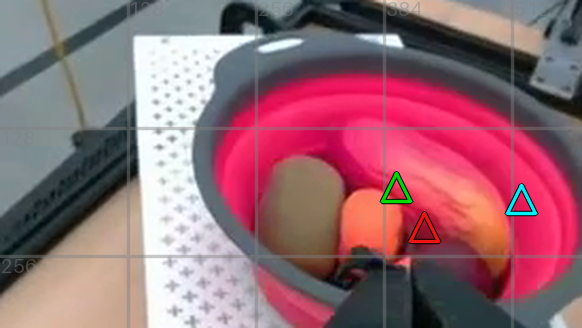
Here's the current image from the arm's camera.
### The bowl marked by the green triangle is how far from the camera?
about 354 millimetres

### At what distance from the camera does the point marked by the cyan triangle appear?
about 368 millimetres

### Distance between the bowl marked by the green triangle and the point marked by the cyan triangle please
about 73 millimetres

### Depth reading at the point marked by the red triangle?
about 350 millimetres

